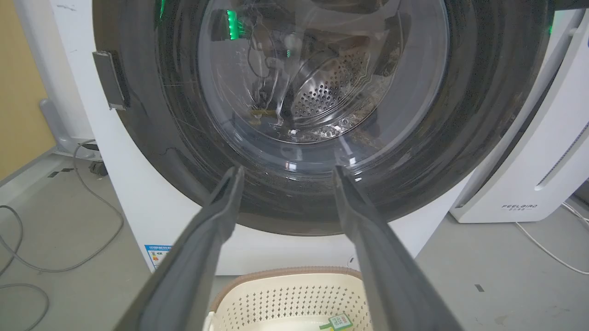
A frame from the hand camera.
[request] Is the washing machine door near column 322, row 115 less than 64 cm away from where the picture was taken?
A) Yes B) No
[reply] A
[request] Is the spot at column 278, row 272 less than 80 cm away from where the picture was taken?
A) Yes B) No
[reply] A
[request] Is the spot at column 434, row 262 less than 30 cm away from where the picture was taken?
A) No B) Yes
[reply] A
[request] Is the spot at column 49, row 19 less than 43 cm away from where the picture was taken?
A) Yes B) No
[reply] B
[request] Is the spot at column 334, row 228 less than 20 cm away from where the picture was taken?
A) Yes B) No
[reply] B
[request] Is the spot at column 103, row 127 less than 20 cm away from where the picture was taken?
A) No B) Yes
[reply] A
